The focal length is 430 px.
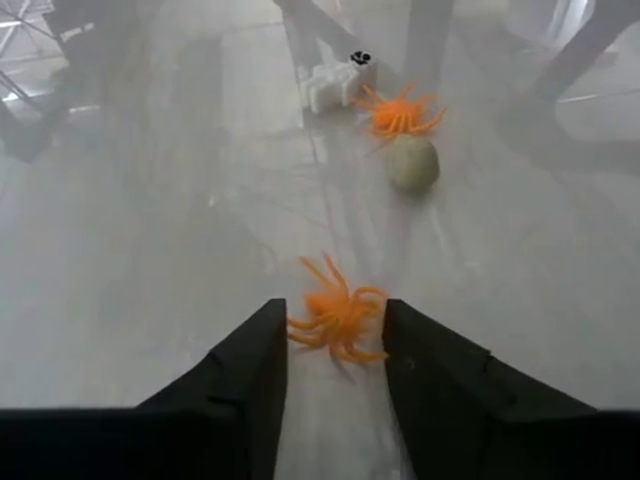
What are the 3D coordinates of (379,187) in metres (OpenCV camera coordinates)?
(0.019, -0.017, 0.142)

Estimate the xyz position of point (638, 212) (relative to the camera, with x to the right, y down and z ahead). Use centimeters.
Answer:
(9.4, -0.8, 13.1)

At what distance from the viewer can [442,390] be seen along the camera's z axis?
0.073 meters

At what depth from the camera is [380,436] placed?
0.095 m

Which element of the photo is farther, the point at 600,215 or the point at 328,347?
the point at 600,215

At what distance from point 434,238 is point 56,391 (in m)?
0.108

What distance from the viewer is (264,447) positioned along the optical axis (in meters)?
0.071

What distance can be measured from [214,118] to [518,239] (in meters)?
0.118

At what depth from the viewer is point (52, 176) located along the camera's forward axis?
5.97 inches

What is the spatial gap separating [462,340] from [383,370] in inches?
1.06

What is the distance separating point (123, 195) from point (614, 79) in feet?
0.627

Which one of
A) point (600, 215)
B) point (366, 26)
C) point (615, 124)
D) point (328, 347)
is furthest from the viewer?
point (366, 26)

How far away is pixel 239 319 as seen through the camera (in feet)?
0.372

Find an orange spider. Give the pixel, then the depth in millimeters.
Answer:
(338, 316), 113 millimeters

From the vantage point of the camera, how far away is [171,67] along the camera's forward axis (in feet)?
0.638

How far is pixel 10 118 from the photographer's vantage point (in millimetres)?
176

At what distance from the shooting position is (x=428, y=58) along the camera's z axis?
0.190 metres

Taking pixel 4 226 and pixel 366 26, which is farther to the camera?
pixel 366 26
